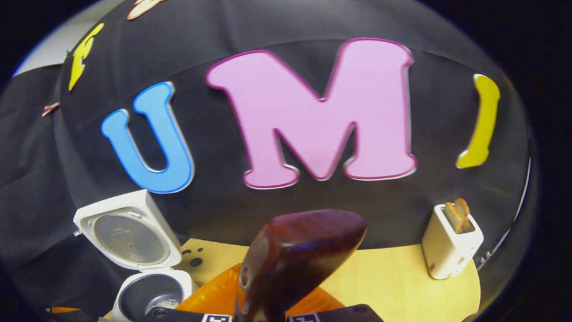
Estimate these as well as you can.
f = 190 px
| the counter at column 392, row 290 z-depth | 33.3 cm. |
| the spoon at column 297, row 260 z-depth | 4.6 cm. |
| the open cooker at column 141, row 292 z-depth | 26.1 cm. |
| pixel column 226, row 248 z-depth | 62.3 cm. |
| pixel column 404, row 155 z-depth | 32.5 cm. |
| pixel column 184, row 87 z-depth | 29.9 cm. |
